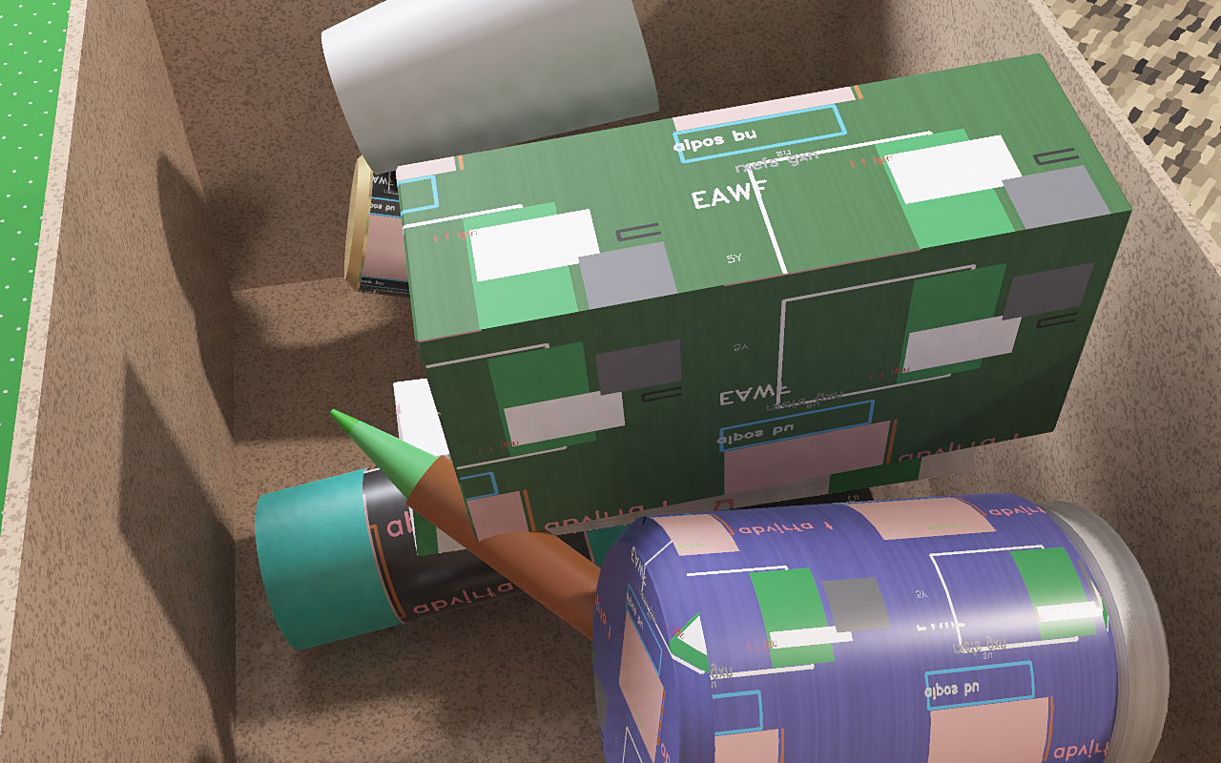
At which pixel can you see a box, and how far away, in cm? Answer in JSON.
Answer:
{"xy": [757, 291], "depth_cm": 31.1}

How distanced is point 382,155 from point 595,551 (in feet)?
0.52

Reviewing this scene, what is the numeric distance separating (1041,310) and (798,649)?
4.47 inches

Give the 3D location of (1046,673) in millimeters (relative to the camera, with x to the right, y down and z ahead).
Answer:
(101, 68, 305)

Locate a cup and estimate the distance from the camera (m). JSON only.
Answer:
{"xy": [484, 73], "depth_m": 0.428}

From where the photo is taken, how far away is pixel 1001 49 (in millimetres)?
437

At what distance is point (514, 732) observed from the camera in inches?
19.09

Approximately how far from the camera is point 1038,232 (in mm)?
312

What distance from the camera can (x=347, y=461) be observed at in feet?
1.86

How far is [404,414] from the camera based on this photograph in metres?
0.41

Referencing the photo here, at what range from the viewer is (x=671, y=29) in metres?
0.57

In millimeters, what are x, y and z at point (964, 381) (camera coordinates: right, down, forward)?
(96, 0, 358)

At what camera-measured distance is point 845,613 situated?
298mm

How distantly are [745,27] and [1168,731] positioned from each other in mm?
334

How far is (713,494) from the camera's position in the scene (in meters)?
0.38

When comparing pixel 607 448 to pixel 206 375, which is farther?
pixel 206 375

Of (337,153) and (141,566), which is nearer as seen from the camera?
(141,566)

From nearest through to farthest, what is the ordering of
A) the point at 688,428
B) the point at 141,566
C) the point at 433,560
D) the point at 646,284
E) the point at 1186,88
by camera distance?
the point at 646,284
the point at 688,428
the point at 141,566
the point at 433,560
the point at 1186,88

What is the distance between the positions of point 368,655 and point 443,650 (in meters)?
0.03
